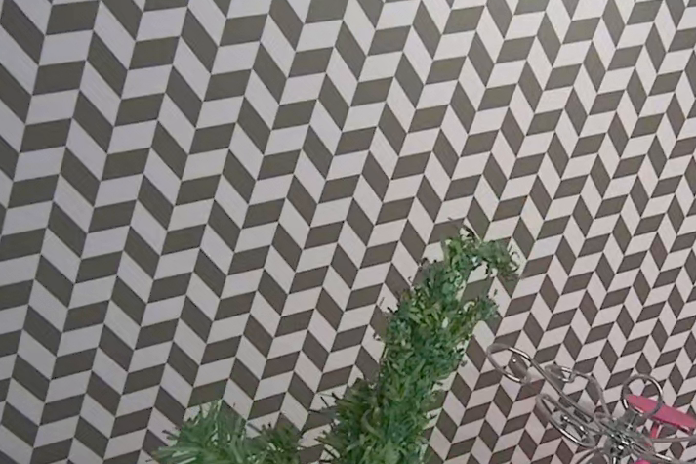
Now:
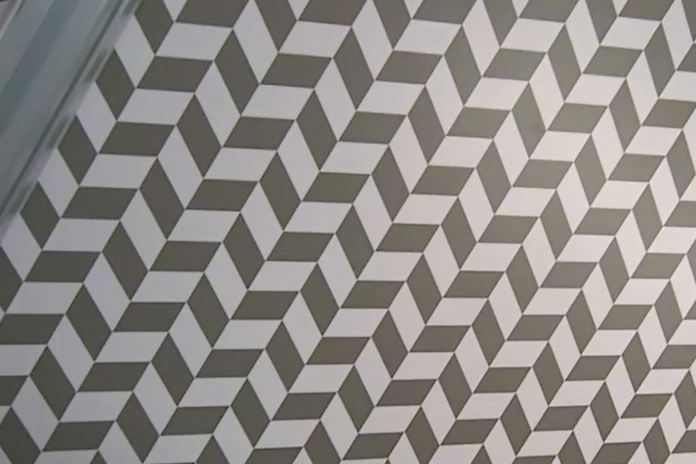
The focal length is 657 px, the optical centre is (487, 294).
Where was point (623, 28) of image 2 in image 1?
out of view
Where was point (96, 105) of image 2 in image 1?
out of view
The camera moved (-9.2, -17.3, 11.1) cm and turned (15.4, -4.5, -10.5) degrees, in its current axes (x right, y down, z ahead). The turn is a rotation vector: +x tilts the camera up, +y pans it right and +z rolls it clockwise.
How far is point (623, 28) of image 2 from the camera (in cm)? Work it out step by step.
Same point in image 1: out of view, so can't triangulate
Estimated depth ≈ 40.8 cm
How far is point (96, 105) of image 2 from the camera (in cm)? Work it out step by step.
Same point in image 1: out of view, so can't triangulate
Estimated depth ≈ 35.8 cm
